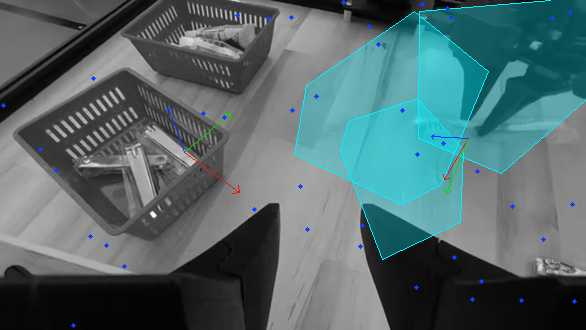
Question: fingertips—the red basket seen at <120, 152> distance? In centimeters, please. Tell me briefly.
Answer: 26.8 centimeters away.

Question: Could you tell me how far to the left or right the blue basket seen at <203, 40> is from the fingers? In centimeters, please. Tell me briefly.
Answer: About 12.9 centimeters to the left, I think.

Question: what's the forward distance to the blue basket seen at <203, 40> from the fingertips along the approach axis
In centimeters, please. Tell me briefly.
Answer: About 31.4 centimeters.

